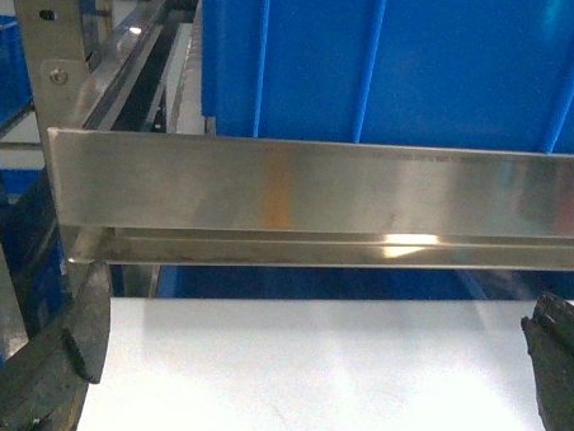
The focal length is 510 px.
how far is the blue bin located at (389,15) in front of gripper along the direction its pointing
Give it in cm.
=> roughly 24.0 cm
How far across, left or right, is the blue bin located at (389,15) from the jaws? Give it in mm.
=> 64 mm right
